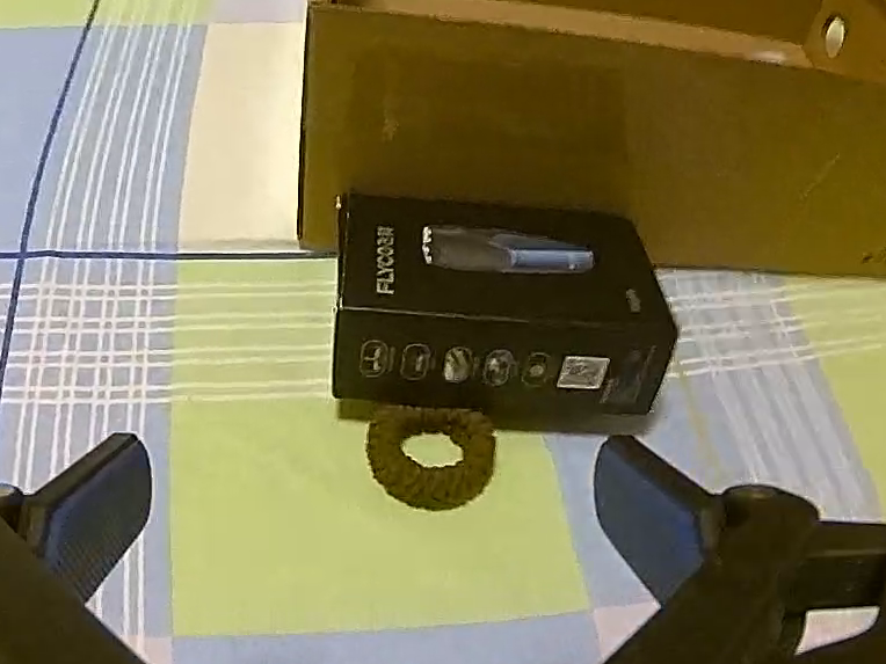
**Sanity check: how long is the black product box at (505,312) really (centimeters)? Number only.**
12.5

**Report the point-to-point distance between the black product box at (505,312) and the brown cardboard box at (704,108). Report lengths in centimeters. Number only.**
11.4

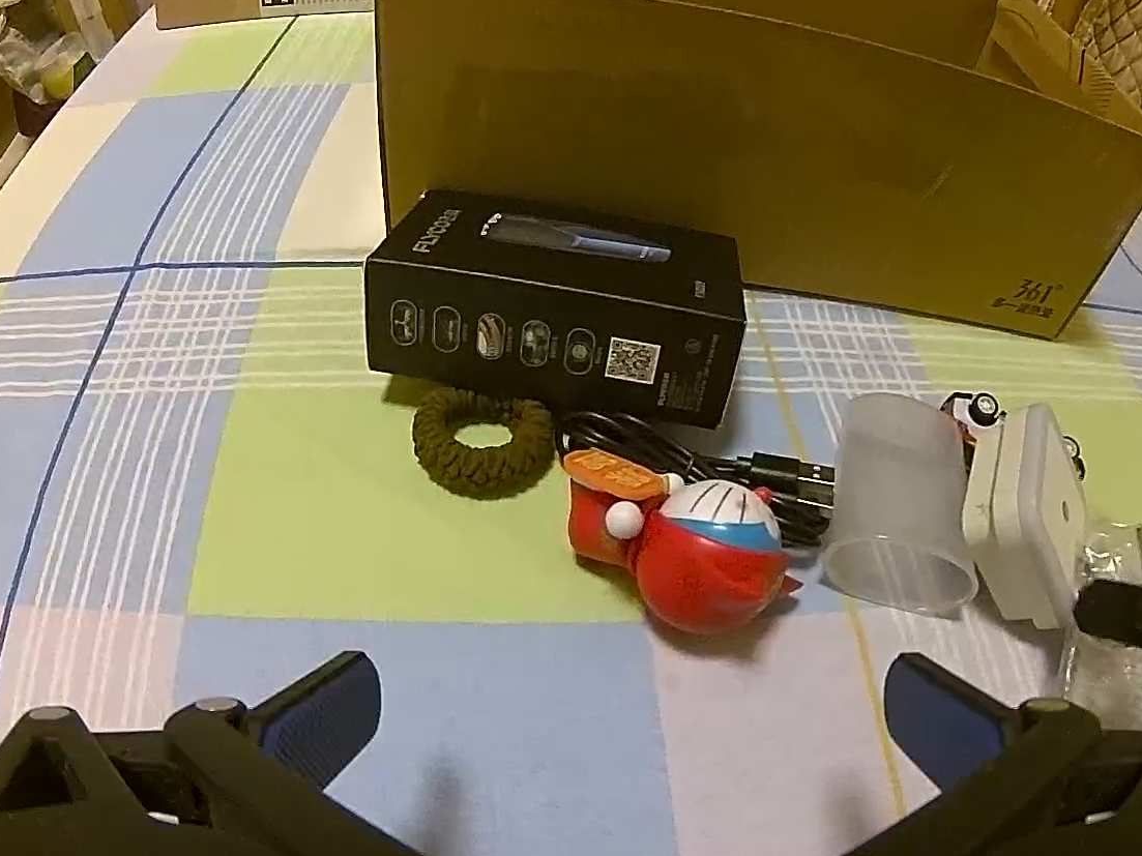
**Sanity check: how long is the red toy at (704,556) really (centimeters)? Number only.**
6.6

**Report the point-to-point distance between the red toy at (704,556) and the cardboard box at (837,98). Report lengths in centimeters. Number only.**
17.7

